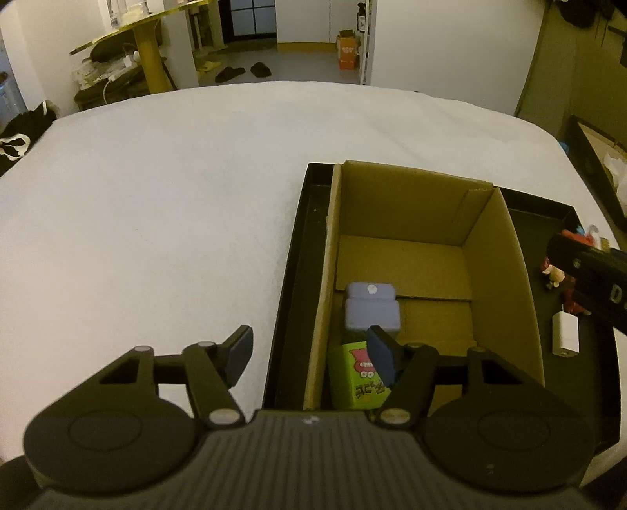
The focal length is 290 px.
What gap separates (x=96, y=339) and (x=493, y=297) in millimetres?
382

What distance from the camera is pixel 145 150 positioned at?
432 mm

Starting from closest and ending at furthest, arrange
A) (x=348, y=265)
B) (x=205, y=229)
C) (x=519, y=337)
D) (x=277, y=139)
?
(x=519, y=337) → (x=348, y=265) → (x=205, y=229) → (x=277, y=139)

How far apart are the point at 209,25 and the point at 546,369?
3339 millimetres

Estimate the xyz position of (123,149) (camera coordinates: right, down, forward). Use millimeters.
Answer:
(-358, -216, 444)

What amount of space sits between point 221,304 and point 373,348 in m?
0.180

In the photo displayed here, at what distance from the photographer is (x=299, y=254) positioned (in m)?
0.289

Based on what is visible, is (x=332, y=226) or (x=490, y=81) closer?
(x=332, y=226)

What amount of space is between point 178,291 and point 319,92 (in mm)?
487

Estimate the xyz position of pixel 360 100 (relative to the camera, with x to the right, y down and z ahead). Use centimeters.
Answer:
(10.0, -32.1, 51.1)

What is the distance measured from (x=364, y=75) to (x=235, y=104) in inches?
51.24

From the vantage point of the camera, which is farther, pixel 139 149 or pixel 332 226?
pixel 139 149

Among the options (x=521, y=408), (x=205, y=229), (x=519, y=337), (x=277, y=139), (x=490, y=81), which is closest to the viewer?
(x=521, y=408)

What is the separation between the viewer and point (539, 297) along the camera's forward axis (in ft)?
0.843

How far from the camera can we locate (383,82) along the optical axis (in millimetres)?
1288

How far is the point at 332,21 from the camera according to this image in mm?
1796

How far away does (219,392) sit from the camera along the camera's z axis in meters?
0.069

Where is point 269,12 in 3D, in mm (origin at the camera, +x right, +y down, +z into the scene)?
(-395, -2429, 2039)

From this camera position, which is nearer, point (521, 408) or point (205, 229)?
point (521, 408)

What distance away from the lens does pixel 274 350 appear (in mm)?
216

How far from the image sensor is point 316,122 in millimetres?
454

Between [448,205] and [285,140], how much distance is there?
279 millimetres

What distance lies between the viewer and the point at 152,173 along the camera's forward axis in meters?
0.388
